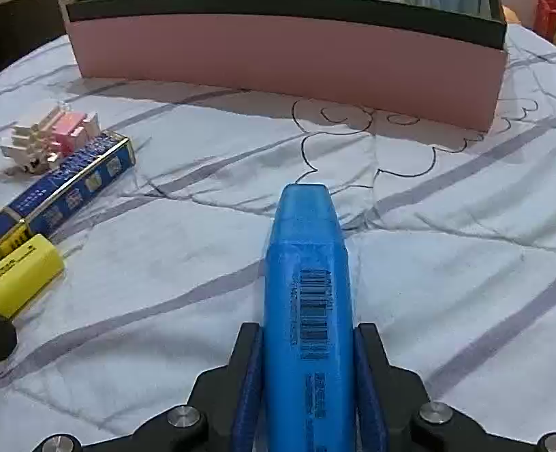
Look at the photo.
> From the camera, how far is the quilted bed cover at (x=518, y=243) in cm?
13.7 cm
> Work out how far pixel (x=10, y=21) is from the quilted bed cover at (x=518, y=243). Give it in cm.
257.1 cm
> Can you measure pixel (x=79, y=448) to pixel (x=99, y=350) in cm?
5.9 cm
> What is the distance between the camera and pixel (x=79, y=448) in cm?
6.7 cm
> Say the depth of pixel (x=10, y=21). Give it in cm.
179.4 cm
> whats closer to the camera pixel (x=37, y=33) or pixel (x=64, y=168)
pixel (x=64, y=168)
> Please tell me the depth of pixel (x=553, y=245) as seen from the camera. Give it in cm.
13.4 cm
